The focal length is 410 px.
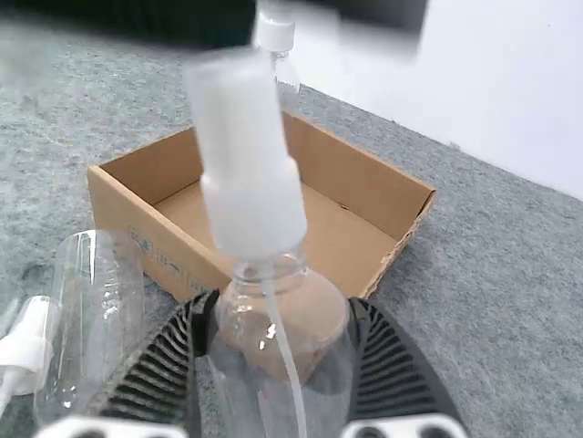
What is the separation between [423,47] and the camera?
41.0 centimetres

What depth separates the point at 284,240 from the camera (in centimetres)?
9.1

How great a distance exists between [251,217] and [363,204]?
23.5cm

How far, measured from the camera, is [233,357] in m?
0.10

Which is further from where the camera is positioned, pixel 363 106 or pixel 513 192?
pixel 363 106

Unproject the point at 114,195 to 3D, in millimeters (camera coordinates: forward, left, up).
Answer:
(215, 97, 12)

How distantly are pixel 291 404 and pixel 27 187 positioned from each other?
0.853ft

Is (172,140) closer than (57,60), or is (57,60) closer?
(172,140)

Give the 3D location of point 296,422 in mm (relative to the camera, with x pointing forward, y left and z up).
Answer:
(97, 1, -48)

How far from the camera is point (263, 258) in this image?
0.299 ft

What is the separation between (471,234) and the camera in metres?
0.34

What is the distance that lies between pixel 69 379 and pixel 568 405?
275mm

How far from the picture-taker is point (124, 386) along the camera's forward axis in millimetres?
80

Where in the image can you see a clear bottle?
[273, 342]

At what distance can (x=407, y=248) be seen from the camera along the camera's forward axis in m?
0.31

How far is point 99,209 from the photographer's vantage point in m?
0.23

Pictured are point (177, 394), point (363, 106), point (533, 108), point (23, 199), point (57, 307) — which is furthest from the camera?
point (363, 106)

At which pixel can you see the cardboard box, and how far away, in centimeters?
(354,214), 32.3 centimeters

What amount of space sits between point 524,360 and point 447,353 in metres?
0.05
